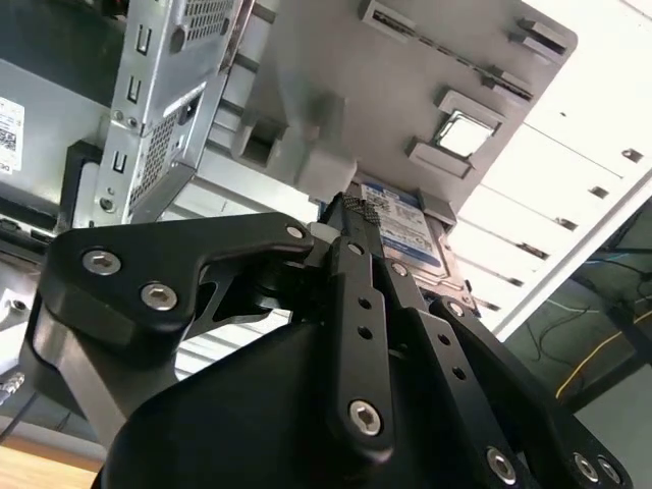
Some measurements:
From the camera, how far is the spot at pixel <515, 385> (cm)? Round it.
The camera is 10 centimetres from the spot at pixel <515, 385>.

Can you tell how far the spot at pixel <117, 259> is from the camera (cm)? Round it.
I'd say 7 centimetres.

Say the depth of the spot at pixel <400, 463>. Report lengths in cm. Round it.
Approximately 7 centimetres.

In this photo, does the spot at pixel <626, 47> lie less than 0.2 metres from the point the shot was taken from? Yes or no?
no

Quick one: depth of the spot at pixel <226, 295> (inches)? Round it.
Estimated at 4 inches.

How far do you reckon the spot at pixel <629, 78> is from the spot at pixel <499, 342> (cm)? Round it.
I'd say 33 centimetres.

